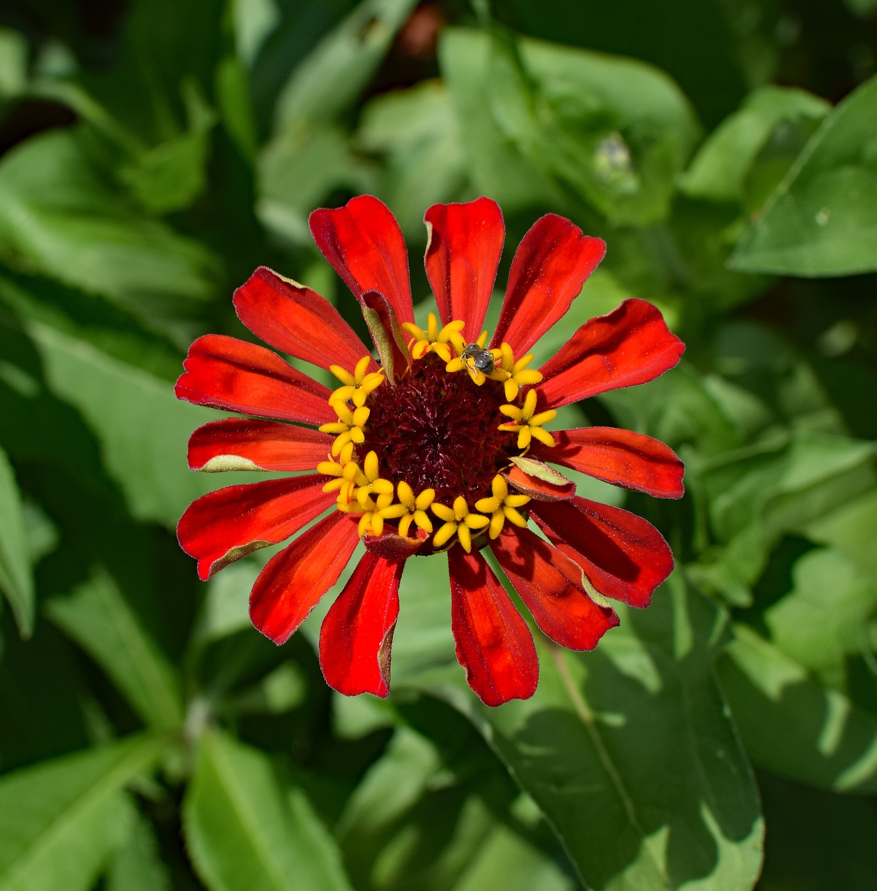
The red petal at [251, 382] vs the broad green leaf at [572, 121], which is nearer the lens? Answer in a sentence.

Comparing the red petal at [251, 382] with the broad green leaf at [572, 121], the nearer to the camera is the red petal.

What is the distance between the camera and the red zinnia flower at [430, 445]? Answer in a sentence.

The red zinnia flower at [430, 445] has a depth from the camera of 18.1 centimeters.

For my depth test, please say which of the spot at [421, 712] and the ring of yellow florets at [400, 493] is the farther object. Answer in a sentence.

In terms of distance to the camera, between the spot at [421, 712] and the ring of yellow florets at [400, 493] the larger belongs to the spot at [421, 712].

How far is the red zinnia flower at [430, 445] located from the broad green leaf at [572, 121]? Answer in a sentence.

Measured in 3D, the distance from the red zinnia flower at [430, 445] to the broad green leaf at [572, 121] is 8.0 centimeters.

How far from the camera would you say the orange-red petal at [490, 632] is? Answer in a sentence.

In this image, the depth of the orange-red petal at [490, 632] is roughly 17.3 centimeters.

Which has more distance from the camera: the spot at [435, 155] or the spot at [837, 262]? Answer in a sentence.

Comparing the spot at [837, 262] with the spot at [435, 155], the object at greater depth is the spot at [435, 155].

